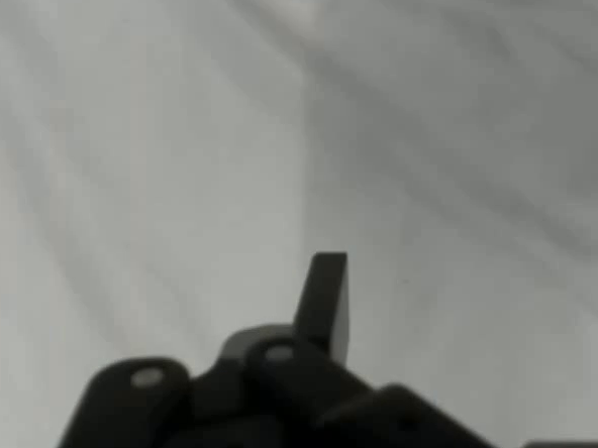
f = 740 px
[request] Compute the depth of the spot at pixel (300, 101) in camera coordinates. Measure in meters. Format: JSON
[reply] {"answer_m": 0.254}
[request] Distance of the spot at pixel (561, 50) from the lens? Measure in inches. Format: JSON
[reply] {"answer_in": 9.5}
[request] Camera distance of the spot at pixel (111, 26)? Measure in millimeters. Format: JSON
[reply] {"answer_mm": 251}
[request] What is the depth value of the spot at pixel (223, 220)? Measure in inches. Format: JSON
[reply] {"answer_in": 10.6}
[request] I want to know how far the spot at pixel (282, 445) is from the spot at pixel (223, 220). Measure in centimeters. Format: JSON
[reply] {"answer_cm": 15.8}
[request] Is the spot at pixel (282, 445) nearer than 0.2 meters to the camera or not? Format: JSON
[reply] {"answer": true}
